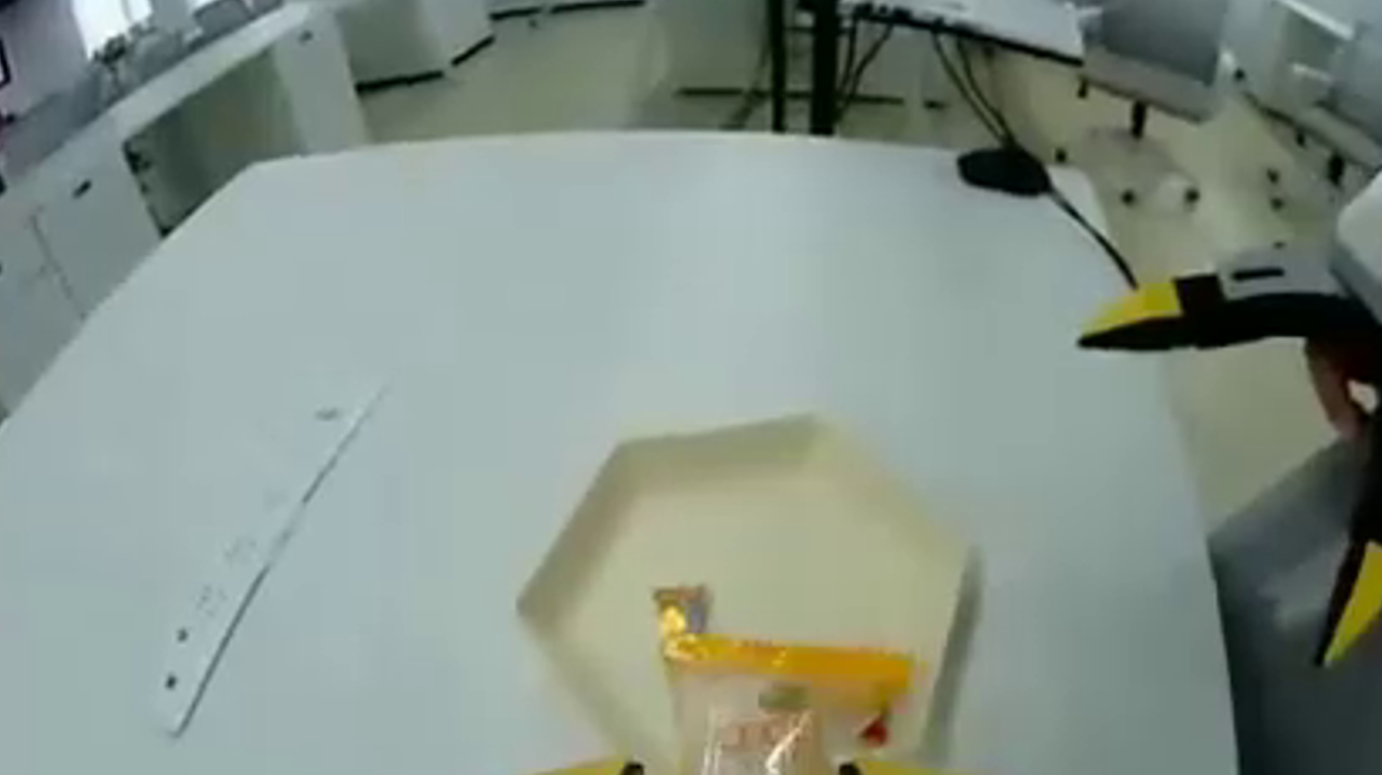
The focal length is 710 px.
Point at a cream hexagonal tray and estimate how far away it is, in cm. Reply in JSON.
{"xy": [807, 547], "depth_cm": 37.8}
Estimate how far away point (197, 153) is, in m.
2.306
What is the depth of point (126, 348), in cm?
57.8
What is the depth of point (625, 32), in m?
3.644
